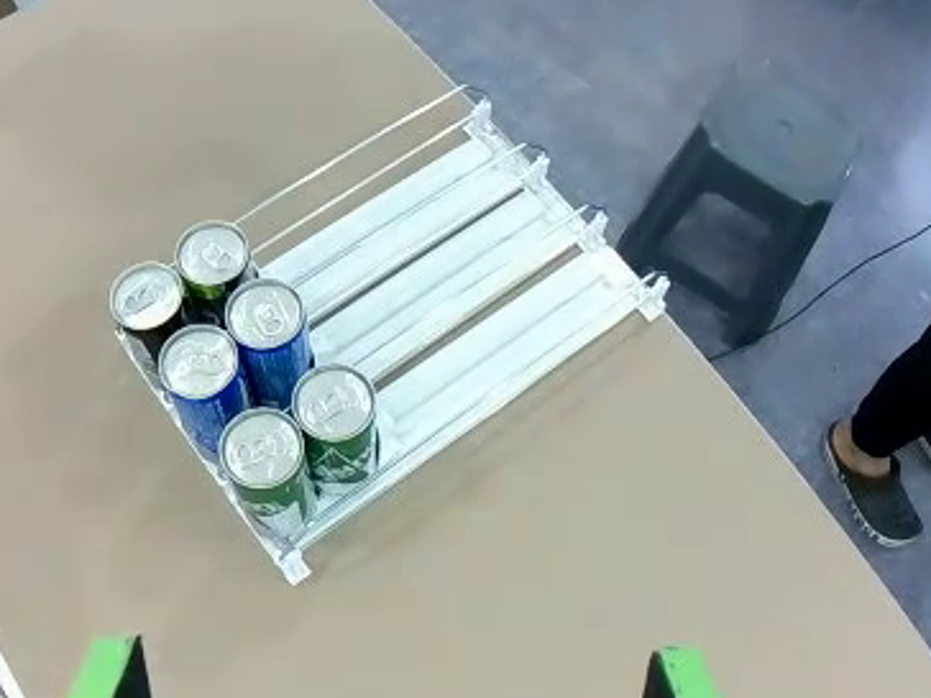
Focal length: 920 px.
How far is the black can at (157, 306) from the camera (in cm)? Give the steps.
True size ≈ 5.0 cm
Edges: (124, 331), (184, 287)
Size in the image = √((184 - 124)² + (331 - 287)²) = 74 px
Depth = focal length × true size / size in the image = 920 × 5.0 / 74 = 62.2 cm
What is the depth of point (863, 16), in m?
2.07
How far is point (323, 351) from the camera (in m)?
0.73
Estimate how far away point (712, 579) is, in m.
0.66
